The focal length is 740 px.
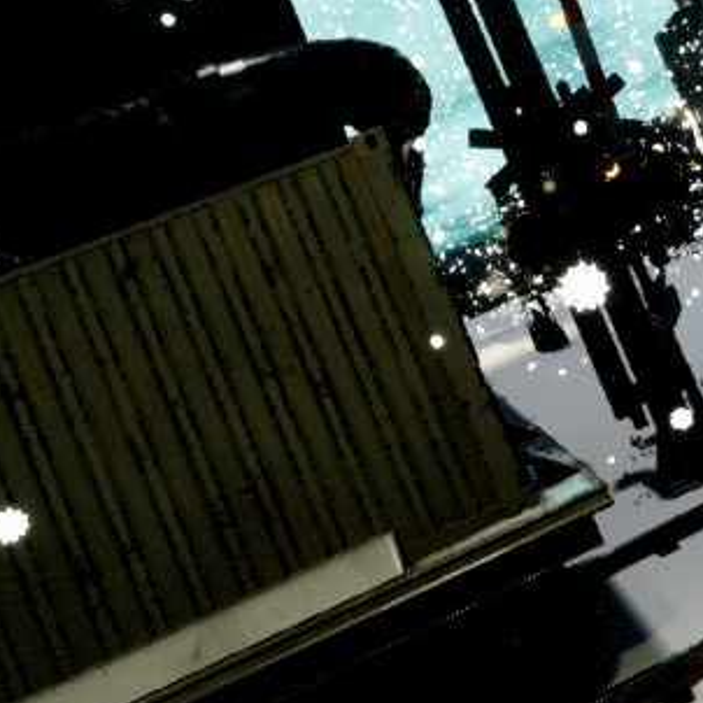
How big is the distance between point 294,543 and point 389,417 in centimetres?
95

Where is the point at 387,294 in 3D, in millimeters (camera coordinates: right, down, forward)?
(256, -382, 4862)

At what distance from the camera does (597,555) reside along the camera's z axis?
741 cm

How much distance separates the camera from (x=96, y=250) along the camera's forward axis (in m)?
5.04

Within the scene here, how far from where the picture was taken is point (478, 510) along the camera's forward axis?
4874 mm

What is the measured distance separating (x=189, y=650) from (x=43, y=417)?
1652mm

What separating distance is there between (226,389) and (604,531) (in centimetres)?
483

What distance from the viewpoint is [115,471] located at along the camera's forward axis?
16.6ft

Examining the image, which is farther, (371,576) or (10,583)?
(10,583)

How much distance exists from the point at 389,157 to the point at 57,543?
3.10m

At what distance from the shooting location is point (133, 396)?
16.5 feet

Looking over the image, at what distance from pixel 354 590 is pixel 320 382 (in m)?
1.26

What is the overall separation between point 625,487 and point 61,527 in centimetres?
631

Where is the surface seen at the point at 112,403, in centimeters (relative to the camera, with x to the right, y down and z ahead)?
(-140, 28, 505)

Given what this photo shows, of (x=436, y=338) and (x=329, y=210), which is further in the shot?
(x=329, y=210)

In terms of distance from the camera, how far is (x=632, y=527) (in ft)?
25.1

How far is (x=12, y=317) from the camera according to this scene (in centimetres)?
510

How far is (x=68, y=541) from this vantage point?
509 centimetres

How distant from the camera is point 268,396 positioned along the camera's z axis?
496cm

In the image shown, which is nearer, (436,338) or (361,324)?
(436,338)

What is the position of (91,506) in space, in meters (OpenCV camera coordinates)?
(-1.50, 0.89, 5.10)
